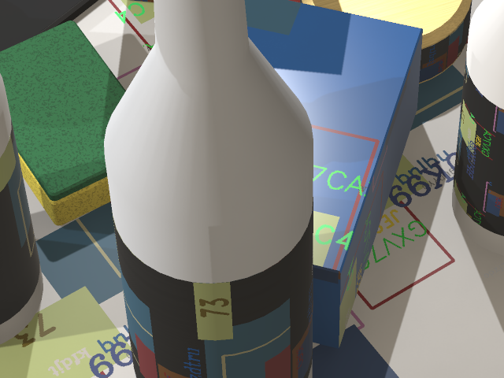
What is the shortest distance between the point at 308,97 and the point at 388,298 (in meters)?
0.099

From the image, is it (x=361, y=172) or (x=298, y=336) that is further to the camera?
(x=361, y=172)

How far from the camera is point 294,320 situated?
2.450 ft

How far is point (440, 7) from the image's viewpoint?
3.050 ft

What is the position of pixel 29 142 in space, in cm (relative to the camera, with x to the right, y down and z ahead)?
(-10.4, -2.2, 89.6)

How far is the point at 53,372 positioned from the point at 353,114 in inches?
6.97

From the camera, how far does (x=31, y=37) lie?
96.0cm

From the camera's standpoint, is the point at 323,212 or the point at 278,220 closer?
the point at 278,220

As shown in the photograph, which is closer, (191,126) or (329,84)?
(191,126)

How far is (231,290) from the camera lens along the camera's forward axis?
703 millimetres

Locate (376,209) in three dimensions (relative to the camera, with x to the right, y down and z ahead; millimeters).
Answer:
(57, 9, 870)

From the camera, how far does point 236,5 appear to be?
622 millimetres

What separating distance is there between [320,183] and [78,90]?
0.476 ft

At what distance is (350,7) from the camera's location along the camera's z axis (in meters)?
0.931

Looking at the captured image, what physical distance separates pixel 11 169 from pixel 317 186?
0.445 feet

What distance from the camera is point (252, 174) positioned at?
663 mm

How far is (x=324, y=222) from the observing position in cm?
82.2
